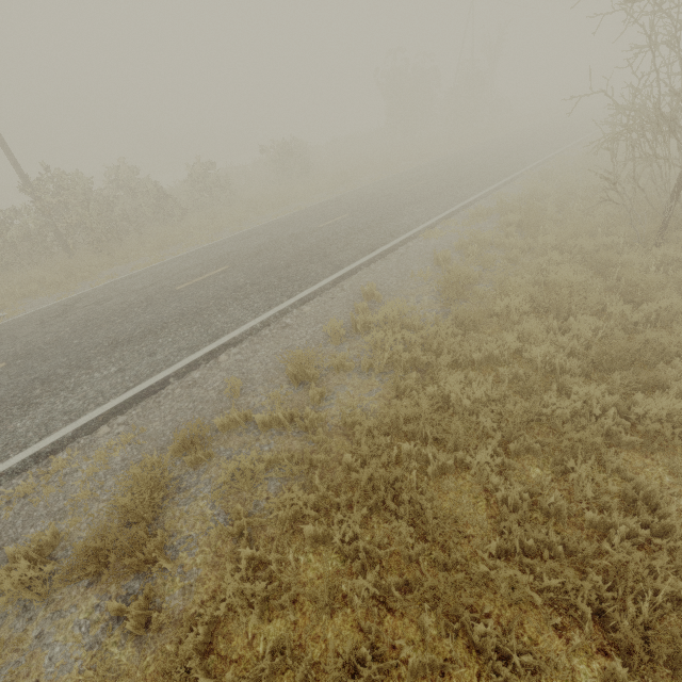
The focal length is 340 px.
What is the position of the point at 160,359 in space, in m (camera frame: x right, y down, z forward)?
(-3.72, 0.38, 7.02)

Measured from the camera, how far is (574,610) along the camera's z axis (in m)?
3.13

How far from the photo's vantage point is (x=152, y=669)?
3.18m

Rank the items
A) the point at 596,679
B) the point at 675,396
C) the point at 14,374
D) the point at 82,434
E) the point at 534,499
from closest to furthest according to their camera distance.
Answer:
the point at 596,679
the point at 534,499
the point at 675,396
the point at 82,434
the point at 14,374

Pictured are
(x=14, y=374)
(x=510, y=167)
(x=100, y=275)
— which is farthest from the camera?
(x=510, y=167)

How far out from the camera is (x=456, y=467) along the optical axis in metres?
4.49

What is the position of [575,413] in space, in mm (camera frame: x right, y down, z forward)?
(3249, 1009, 4715)

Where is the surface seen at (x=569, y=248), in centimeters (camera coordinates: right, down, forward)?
(580, -234, 866)

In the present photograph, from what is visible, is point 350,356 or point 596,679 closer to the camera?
point 596,679

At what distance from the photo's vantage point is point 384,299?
8156mm

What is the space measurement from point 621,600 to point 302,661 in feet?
9.76

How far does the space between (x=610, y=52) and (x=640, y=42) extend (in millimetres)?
6833

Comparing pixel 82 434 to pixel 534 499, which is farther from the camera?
pixel 82 434

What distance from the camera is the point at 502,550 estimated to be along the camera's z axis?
347 centimetres

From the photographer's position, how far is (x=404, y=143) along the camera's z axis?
33344 mm

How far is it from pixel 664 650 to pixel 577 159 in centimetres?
2150

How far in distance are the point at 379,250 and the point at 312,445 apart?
7161mm

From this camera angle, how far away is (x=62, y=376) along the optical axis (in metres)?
6.90

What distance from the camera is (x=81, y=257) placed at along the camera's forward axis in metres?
14.5

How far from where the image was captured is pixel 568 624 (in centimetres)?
305

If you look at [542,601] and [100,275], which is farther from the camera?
[100,275]
